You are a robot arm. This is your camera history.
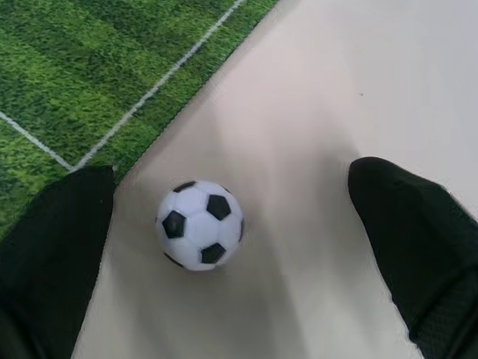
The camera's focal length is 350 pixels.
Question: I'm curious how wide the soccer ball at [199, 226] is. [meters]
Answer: 0.022 metres

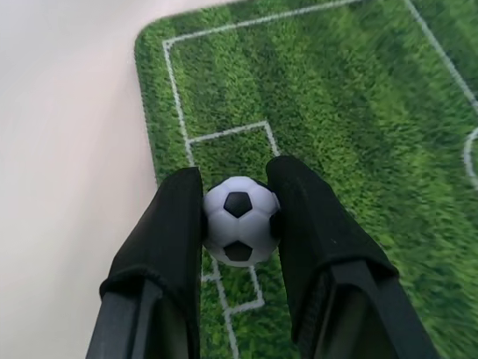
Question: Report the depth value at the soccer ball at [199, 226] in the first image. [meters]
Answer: 0.085 metres

